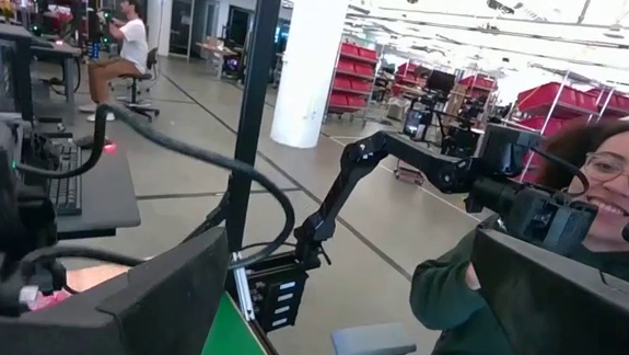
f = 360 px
Less than 0.04 m from the camera: is that where the spot at pixel [482, 276] is? Answer yes or no.

No

What depth would a depth sensor at the camera report for the spot at pixel [469, 173]? Round it. Tell me briefly.

Depth: 0.5 m.

Determine whether the spot at pixel [548, 6] is positioned at a distance of less than 10 m from the camera. Answer yes or no.

Yes

How far away from the viewer does the spot at pixel [322, 300] sit? Round it. Tell me briefly.

About 2.2 m from the camera.

Judging from the image, how far is the spot at pixel [322, 300] from the spot at pixel [398, 172]? Round it. Tell me briefly.

Just about 2.9 m.

So is the spot at pixel [324, 42] further from the camera than 1.9 m, would you say? Answer yes or no.

Yes

